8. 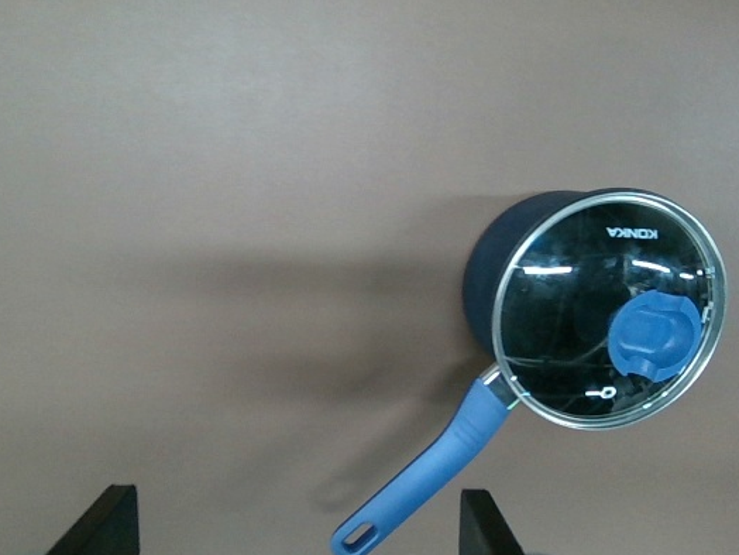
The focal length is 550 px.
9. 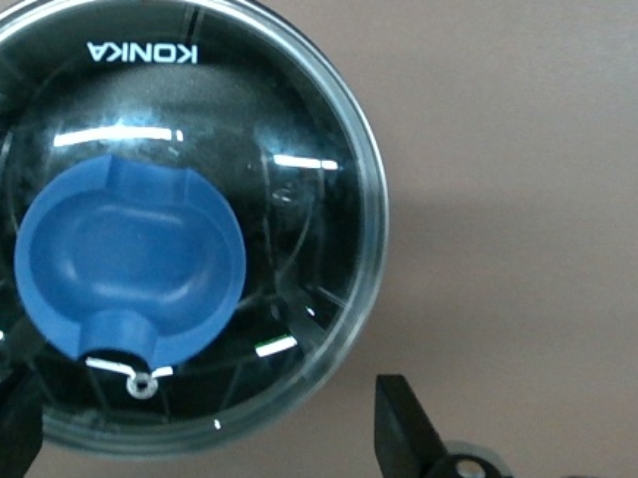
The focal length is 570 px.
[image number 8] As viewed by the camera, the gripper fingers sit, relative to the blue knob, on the left.
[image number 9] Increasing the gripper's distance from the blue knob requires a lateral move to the right.
